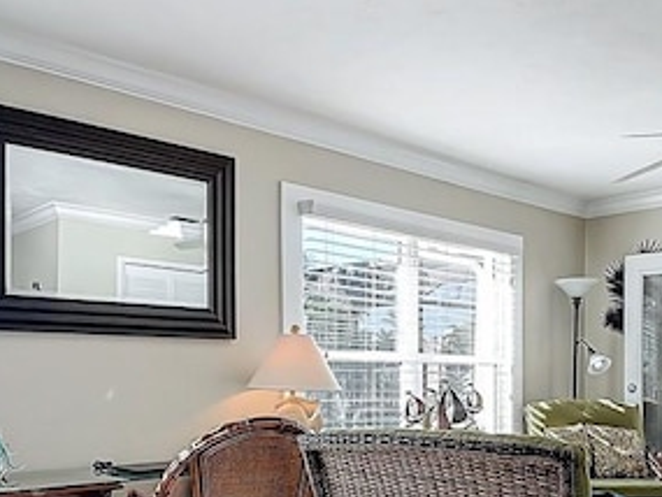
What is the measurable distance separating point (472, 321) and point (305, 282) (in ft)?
5.11

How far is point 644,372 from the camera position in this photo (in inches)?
234

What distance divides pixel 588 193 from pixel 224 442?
4.19m

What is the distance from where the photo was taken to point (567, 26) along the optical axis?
3.42 meters

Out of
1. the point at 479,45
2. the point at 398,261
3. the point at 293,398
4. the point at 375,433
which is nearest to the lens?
the point at 375,433

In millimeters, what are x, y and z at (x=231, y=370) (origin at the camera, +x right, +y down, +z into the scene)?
(-498, 624, 4324)

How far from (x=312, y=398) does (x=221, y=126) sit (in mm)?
1484

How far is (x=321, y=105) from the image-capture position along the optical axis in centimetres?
451

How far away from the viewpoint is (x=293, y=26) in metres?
3.56

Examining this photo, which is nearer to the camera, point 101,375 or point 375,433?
point 375,433

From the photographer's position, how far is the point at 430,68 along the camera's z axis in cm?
394

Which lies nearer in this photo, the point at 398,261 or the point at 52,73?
the point at 52,73

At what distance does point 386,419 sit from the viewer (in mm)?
5066

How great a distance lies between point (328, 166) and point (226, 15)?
60.4 inches

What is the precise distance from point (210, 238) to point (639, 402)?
11.3 feet

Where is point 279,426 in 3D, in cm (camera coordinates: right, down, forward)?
(-18, 65, 305)

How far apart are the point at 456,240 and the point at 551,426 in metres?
1.35

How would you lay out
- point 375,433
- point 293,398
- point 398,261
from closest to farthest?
1. point 375,433
2. point 293,398
3. point 398,261

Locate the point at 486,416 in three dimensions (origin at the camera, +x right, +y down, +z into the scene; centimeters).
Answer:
(108, 117, 573)

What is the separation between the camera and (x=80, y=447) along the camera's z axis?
12.3ft

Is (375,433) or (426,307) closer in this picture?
(375,433)

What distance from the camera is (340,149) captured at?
16.2 feet

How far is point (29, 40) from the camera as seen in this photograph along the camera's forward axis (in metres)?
3.79
